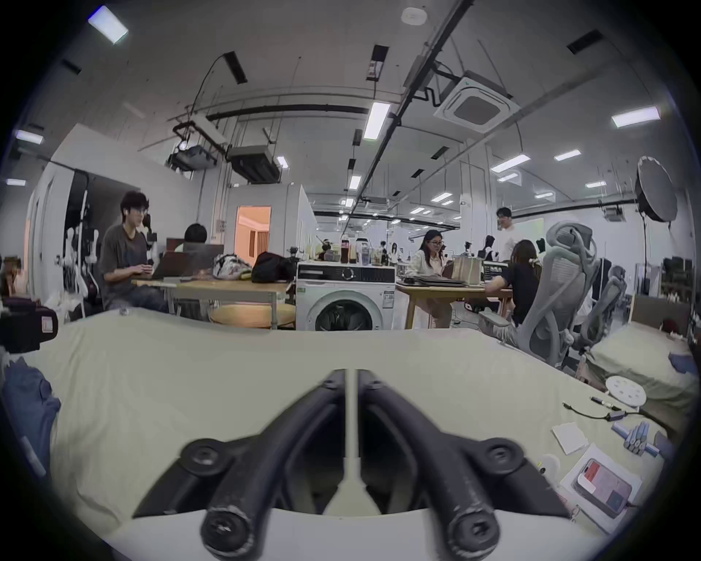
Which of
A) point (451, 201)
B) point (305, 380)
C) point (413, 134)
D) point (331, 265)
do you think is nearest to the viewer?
point (305, 380)

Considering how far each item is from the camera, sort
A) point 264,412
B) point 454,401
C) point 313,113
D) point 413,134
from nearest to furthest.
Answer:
point 264,412, point 454,401, point 313,113, point 413,134

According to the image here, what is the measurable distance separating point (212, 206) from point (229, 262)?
17.119 ft

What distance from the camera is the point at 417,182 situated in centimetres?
777.4

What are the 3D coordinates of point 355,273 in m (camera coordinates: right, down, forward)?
(0.029, -0.044, 1.181)

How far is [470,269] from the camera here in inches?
50.37

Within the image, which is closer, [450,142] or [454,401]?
[454,401]

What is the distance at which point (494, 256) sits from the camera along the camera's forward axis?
3.219 m

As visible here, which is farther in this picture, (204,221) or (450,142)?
(450,142)

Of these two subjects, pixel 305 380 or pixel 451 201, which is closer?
pixel 305 380

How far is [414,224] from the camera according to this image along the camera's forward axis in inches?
300.88

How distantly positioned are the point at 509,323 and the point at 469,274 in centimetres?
49.9

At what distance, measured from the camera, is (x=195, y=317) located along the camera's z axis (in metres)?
1.367

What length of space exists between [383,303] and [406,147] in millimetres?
7020

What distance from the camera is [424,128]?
4.893m

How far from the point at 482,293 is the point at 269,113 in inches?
255.57

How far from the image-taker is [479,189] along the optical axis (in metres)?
5.199

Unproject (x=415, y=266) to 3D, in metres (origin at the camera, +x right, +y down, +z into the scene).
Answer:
(0.666, -0.143, 2.060)

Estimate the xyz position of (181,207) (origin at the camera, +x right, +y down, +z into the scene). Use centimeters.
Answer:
(-446.2, -194.0, 406.6)

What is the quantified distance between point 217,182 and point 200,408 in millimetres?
6335

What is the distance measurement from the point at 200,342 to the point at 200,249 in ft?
2.732

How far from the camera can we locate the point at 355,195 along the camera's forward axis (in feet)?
25.561

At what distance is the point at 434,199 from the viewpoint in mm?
7065
